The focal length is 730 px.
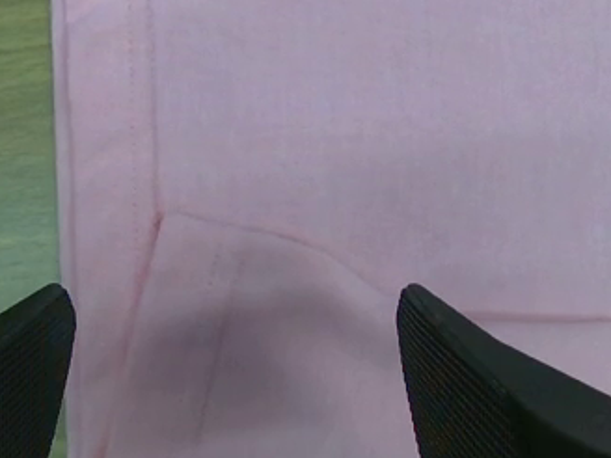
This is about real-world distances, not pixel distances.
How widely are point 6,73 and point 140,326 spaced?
0.078 meters

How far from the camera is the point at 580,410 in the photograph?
85mm

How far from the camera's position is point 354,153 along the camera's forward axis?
0.657 ft

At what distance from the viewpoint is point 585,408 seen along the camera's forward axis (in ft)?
0.282

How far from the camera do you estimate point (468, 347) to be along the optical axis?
10.9 cm

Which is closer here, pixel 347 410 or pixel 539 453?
pixel 539 453

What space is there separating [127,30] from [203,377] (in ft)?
0.315

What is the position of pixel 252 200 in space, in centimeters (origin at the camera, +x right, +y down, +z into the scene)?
(-1.5, -0.8, 19.8)

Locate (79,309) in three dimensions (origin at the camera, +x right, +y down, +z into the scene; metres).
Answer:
(-0.061, 0.022, 0.193)

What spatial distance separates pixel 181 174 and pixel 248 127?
0.022 meters

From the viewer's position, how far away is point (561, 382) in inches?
3.75

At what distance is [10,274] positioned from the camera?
19.1 centimetres

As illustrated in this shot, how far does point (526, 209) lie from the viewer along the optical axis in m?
0.204

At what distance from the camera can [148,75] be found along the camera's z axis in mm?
195

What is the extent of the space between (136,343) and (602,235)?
131 mm

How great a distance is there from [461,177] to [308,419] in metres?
0.078

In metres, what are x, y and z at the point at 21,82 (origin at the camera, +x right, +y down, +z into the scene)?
(-0.077, -0.040, 0.192)

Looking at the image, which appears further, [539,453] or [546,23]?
[546,23]

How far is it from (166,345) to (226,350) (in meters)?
0.016

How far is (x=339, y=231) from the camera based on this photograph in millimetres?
200
